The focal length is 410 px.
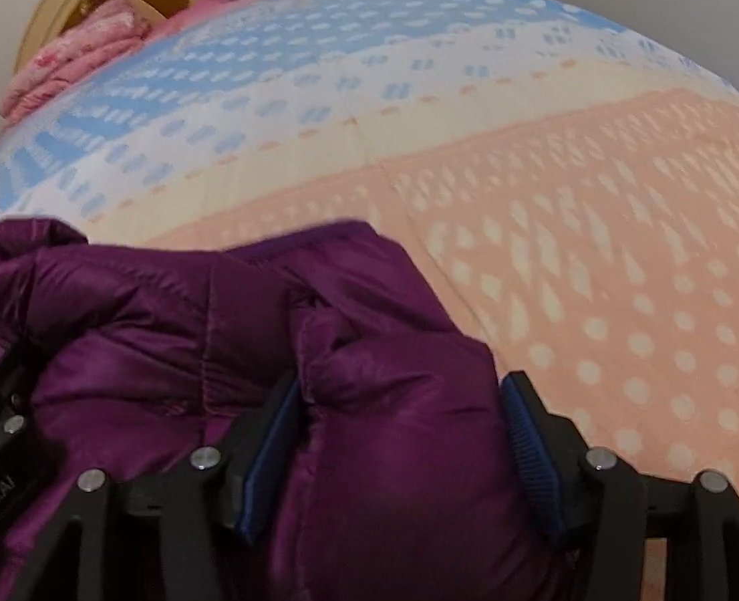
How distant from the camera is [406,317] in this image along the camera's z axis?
11.7cm

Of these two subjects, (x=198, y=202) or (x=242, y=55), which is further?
(x=242, y=55)

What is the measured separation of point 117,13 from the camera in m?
0.971

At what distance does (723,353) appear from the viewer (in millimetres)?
113

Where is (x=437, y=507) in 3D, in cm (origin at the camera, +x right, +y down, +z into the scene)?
(1.3, 4.2, 7.5)

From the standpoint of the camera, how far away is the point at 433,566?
6.6cm

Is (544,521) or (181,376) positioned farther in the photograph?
(181,376)

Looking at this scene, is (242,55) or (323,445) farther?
(242,55)

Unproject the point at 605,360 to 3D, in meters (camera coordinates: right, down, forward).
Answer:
(0.083, 0.023, 0.127)

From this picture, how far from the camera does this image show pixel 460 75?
0.295 meters

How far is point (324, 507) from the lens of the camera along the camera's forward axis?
7.6 centimetres

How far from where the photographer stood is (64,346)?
0.097 m

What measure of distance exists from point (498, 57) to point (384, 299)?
31.1 cm

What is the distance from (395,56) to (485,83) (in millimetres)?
116

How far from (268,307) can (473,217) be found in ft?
0.381

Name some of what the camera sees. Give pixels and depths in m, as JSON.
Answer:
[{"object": "cover", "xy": [679, 287], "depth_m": 0.135}, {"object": "jacket", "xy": [145, 327], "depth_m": 0.101}]

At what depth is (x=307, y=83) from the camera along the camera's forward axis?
1.128 ft

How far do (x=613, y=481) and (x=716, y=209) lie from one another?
0.606ft
